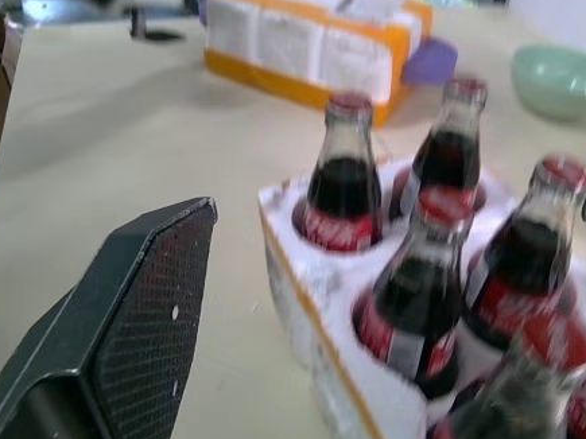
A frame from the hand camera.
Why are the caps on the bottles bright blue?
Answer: The caps on the bottles are red, not blue.
Estimate depth: the point at column 319, row 4. Answer in a sentence.
Answer: That's 60.0 cm.
Say which is more distant from the camera: the point at column 437, row 268 or the point at column 500, row 307. Tell me briefly.
Answer: Probably the point at column 500, row 307.
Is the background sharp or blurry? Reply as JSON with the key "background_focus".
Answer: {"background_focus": "blurry"}
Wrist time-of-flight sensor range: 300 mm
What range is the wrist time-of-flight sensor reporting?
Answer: 300 mm
Of the point at column 348, row 189 and the bottles seen at column 416, row 294, which is a longer way from the camera? Answer in a sentence.
Answer: The point at column 348, row 189, it's more distant.
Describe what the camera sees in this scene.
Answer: Several small glass bottles of dark drink with red caps and red labels stand in holes in a white holder on a pale surface. A black gripper part with a textured pad reaches in from the lower left. Behind them are an orange and white object, something purple and a pale green bowl.
